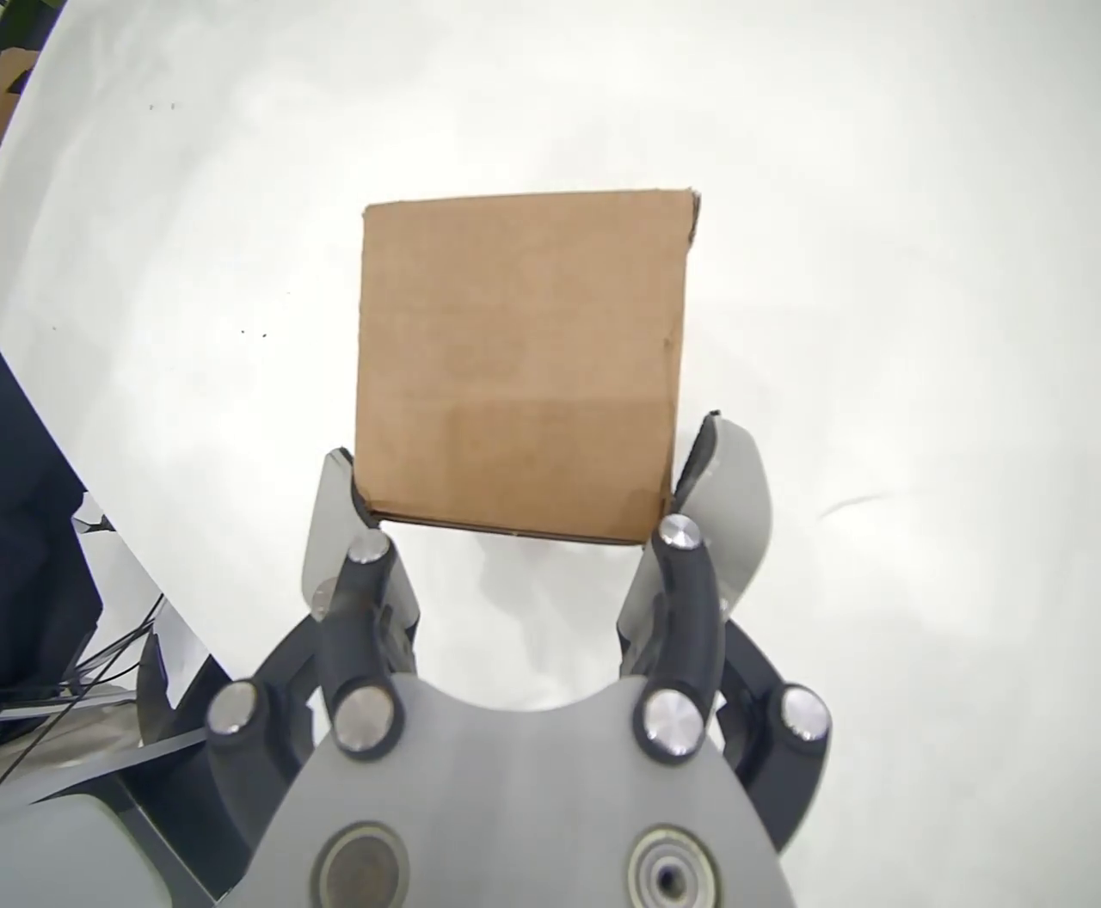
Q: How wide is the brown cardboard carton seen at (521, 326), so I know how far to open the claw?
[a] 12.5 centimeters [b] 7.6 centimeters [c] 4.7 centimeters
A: b
